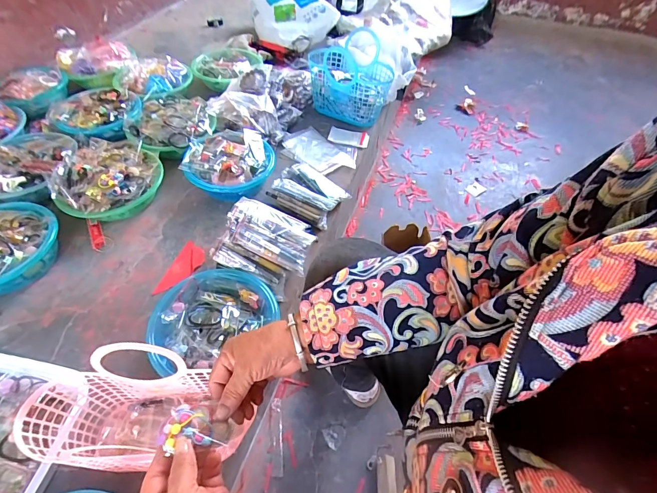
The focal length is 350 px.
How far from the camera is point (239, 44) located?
139.2 centimetres

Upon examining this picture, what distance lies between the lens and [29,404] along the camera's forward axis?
0.467 m

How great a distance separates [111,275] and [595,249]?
33.47 inches

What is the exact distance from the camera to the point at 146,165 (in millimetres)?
881

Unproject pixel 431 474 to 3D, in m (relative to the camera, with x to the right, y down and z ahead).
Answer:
(0.070, 0.154, 0.237)

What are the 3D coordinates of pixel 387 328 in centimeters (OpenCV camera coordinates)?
(6.2, 8.6, 36.5)

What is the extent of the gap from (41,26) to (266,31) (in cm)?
81.8

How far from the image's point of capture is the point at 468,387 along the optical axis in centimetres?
22.8

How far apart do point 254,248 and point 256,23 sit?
134.1cm

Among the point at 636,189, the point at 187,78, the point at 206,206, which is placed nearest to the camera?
the point at 636,189

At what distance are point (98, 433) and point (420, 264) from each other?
21.76 inches

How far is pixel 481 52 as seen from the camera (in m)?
2.003

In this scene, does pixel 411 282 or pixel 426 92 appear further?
pixel 426 92

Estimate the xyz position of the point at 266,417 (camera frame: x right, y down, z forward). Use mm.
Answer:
(-137, 377, 771)

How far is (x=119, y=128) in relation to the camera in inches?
39.21

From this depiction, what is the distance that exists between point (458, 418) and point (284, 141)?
958 mm

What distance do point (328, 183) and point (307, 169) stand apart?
0.070m

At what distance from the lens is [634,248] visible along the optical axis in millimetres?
136

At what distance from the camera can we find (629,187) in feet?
0.631

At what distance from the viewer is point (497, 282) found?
0.298 metres

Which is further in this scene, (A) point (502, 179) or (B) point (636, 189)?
(A) point (502, 179)

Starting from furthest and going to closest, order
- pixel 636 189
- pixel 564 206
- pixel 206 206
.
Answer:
pixel 206 206
pixel 564 206
pixel 636 189
